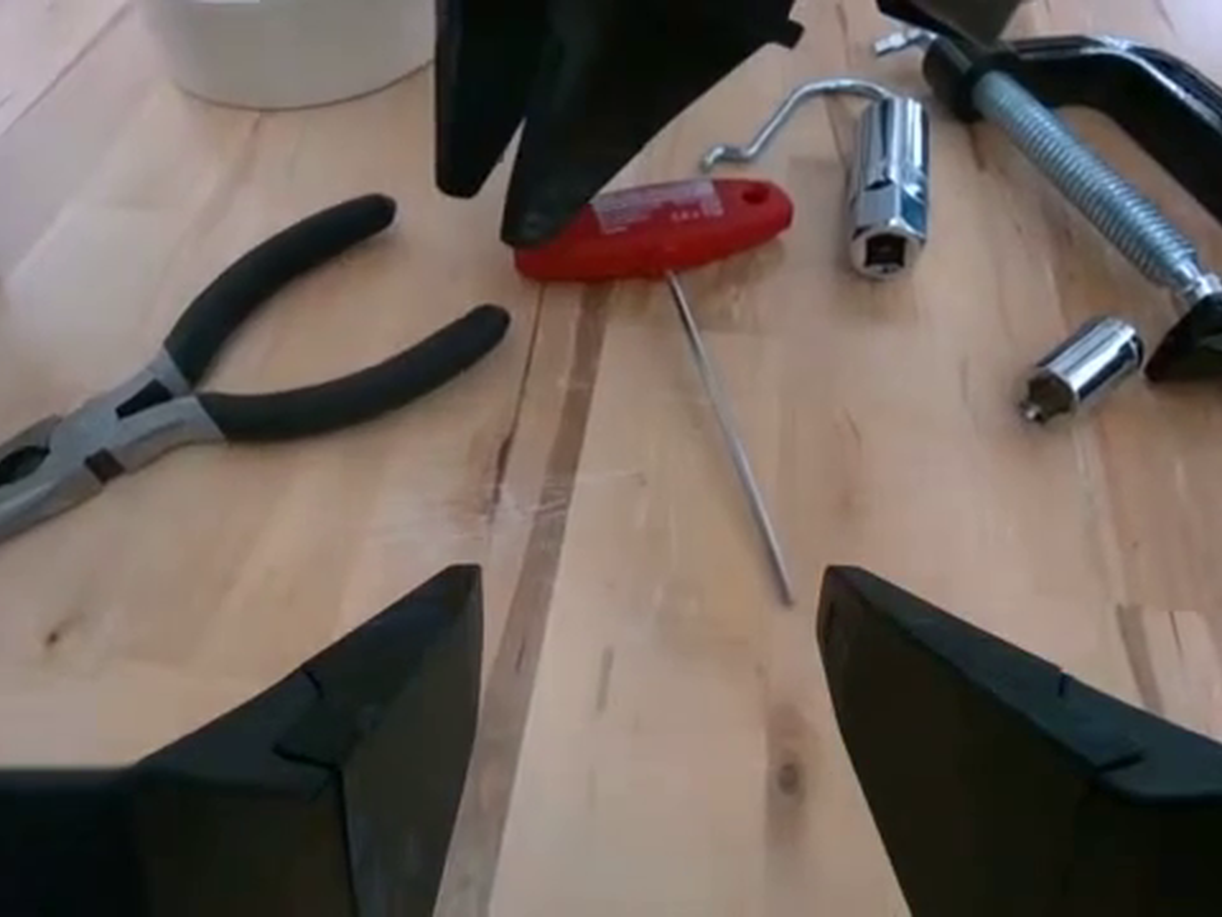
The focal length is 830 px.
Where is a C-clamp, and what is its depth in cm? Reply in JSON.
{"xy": [1172, 177], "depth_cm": 24.7}
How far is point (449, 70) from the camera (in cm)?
20.5
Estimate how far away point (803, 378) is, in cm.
20.6
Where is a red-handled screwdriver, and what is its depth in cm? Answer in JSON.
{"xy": [660, 217], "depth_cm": 22.3}
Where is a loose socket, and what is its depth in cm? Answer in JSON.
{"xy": [1083, 370], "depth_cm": 18.5}
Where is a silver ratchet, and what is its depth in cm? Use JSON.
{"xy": [869, 156], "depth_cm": 23.1}
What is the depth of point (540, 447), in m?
0.196
